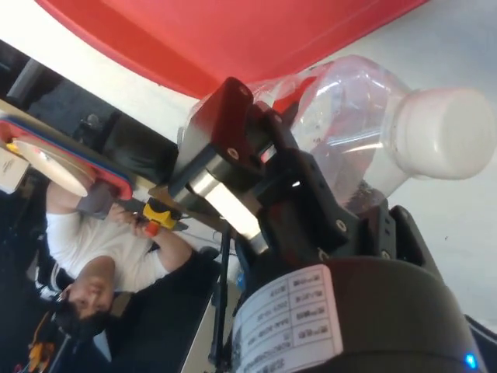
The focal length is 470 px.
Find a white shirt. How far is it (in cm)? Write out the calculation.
Position in the image: (80, 238)
Endpoints: (47, 236), (164, 269)
Apparent size = √((164 − 47)² + (269 − 236)²) = 122 px
True size ≈ 46.0 cm
Depth = focal length × true size ÷ apparent size = 470 × 46.0 ÷ 122 = 177.2 cm
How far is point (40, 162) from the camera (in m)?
1.230
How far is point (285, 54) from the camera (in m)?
0.383
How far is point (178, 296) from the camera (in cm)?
286.0
